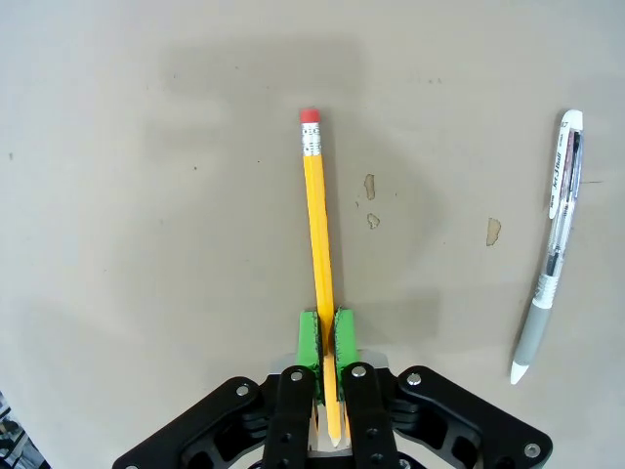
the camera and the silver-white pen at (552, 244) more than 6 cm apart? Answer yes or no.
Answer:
yes
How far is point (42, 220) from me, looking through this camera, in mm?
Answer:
151 mm
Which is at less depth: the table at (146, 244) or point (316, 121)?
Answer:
point (316, 121)
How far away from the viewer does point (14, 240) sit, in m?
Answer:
0.157 m
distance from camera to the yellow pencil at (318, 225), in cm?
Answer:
13.9 cm
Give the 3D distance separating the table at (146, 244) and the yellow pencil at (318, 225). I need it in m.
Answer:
0.081 m
